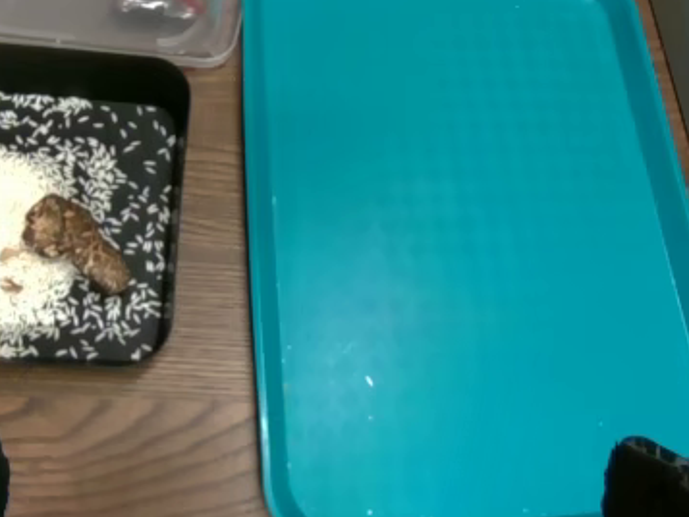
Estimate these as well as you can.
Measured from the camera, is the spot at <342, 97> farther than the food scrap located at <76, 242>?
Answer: Yes
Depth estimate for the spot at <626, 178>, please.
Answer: 45.4 cm
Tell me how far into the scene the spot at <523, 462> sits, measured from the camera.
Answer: 38.0 cm
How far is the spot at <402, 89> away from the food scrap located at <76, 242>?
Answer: 24.0 cm
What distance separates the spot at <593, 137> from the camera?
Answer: 45.9 cm
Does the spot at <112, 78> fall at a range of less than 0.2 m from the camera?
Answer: No
